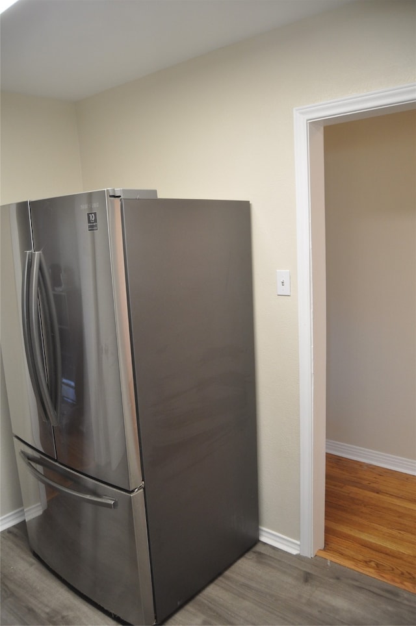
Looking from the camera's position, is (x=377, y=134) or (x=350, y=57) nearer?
(x=350, y=57)

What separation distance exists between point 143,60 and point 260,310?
52.5 inches

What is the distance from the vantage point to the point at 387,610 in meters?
2.00

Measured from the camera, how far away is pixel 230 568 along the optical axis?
2307 mm

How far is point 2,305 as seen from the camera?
7.52ft

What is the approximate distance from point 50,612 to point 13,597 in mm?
227

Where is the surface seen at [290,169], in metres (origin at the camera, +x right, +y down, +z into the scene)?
(0.36, -0.63, 2.12)

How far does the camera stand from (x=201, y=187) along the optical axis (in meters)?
2.46

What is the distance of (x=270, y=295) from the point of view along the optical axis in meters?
2.29

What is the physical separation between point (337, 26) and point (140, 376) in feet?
5.10

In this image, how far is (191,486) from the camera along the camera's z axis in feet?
6.84

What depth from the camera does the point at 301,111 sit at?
6.66ft

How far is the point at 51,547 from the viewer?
228 centimetres

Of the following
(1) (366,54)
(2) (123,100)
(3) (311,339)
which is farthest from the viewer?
(2) (123,100)

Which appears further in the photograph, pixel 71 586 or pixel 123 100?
pixel 123 100

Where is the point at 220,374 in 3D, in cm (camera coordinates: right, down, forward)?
(6, 28, 218)

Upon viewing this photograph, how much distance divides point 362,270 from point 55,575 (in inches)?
96.0

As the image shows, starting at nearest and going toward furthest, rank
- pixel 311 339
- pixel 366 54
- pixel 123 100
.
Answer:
pixel 366 54
pixel 311 339
pixel 123 100

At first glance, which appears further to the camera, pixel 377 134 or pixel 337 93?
pixel 377 134

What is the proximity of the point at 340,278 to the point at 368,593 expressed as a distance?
1.84 metres

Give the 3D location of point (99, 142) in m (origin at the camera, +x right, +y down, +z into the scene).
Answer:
(-0.66, -1.04, 2.95)

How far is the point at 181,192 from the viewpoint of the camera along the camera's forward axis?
2561 mm

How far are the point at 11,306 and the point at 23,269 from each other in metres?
0.25
